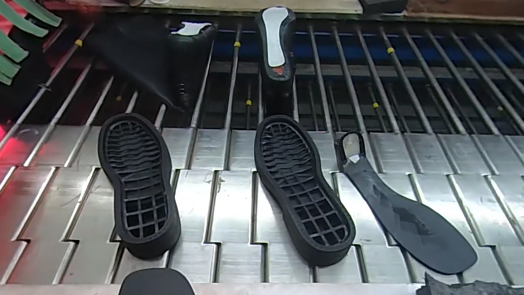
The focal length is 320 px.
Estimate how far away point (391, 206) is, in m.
0.46
